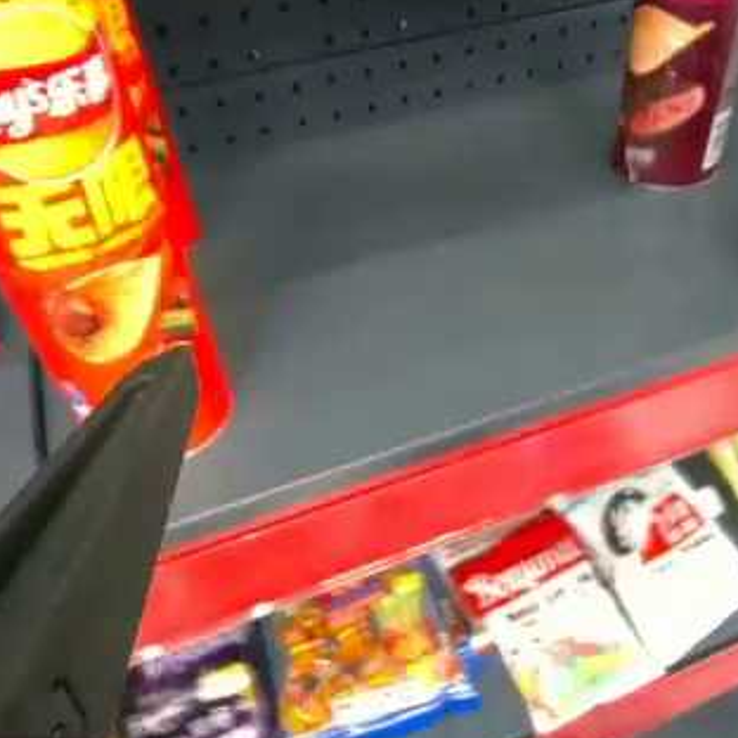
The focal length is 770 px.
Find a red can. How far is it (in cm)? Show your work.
Position in the image: (706, 65)
Opposite edges: (628, 65), (732, 86)
Size in the image = √((732 - 628)² + (86 - 65)²) = 106 px
Real size ≈ 5.9 cm
Depth = focal length × real size / size in the image = 770 × 5.9 / 106 = 42.9 cm
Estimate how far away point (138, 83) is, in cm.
37.1
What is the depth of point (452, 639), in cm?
67.6
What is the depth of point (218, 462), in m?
0.324
